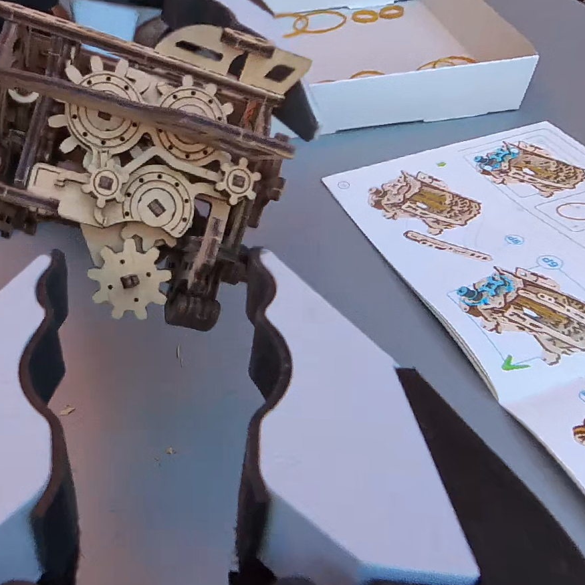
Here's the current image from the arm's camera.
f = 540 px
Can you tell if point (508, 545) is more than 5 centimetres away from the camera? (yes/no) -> yes
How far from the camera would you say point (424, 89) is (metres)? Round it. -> 0.34
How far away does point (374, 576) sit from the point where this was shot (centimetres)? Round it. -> 7
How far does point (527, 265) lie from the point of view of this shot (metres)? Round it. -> 0.27
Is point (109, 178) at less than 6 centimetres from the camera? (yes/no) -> no
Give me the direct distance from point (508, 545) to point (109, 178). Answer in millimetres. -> 105
